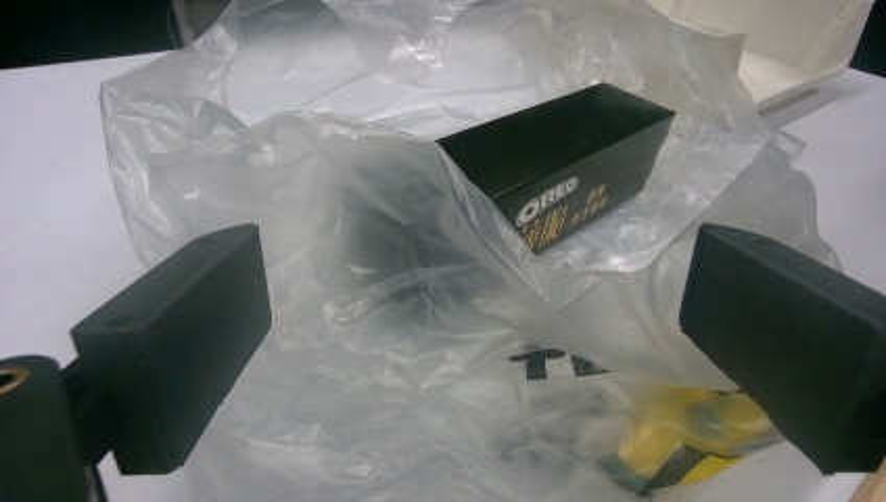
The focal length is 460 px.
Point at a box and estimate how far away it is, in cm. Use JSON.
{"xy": [565, 170], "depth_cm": 19.9}
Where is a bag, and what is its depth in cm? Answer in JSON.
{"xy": [400, 314], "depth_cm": 14.0}
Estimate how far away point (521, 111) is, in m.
0.23
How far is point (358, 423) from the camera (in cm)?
15.0
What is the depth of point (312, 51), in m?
0.22
